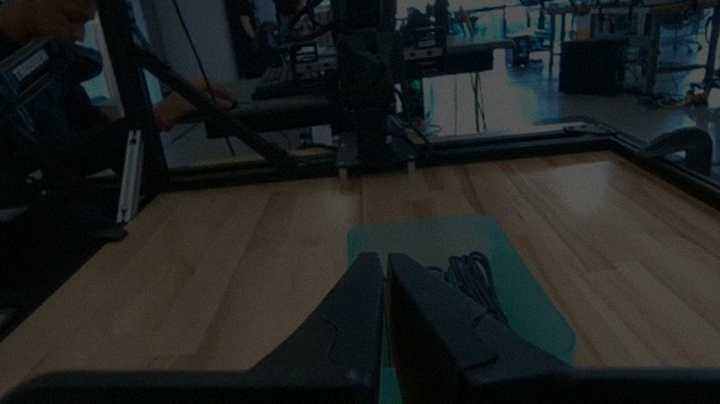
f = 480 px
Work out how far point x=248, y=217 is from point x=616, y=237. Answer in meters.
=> 0.441
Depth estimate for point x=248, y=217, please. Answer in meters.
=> 0.643
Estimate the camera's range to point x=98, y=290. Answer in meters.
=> 0.494
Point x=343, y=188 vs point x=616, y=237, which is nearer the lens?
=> point x=616, y=237
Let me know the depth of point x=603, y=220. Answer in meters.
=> 0.534
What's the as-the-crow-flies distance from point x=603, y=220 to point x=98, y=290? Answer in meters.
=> 0.553
